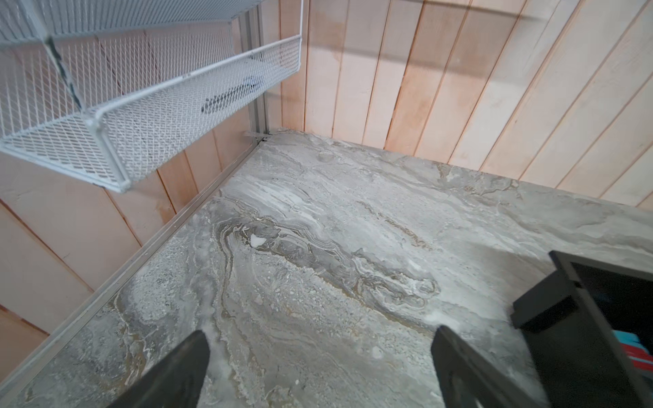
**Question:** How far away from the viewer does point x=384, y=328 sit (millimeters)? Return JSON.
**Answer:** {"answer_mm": 230}

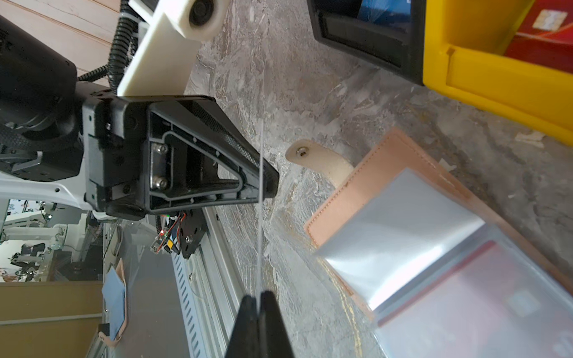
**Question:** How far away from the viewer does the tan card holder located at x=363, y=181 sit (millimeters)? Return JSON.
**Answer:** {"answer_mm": 215}

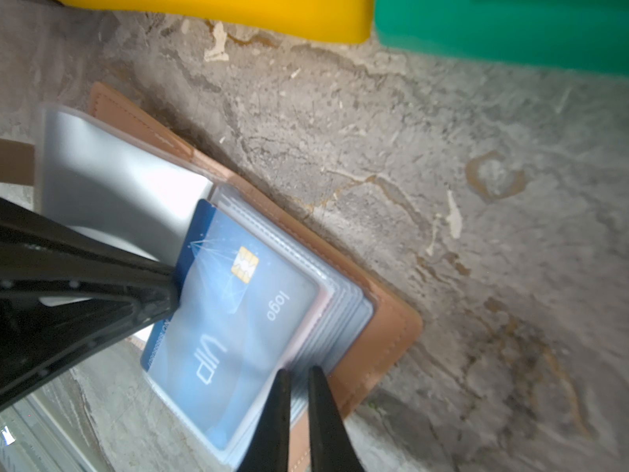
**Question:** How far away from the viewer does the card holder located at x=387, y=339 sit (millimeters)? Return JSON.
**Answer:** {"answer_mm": 90}

